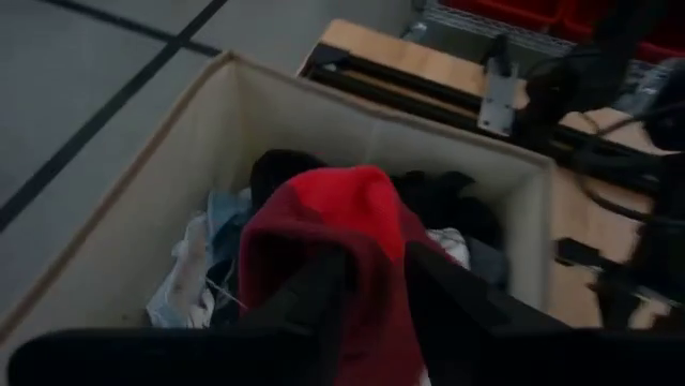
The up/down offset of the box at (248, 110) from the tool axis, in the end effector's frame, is 0.7 inches up.
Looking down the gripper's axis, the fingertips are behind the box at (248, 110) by 9.5 inches.
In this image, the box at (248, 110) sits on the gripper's left.
